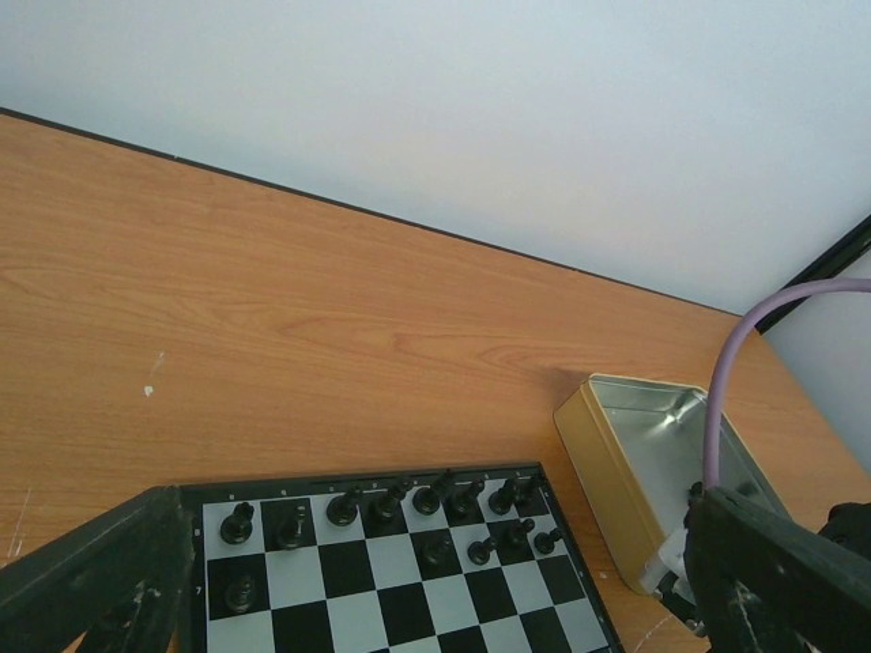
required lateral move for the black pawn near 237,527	Left
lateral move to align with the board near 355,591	4.8 cm to the left
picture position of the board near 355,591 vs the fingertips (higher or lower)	Lower
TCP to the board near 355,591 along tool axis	14.9 cm
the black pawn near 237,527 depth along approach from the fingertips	15.2 cm
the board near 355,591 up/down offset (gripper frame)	20.3 cm down
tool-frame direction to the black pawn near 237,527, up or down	Down
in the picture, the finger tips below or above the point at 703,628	Above
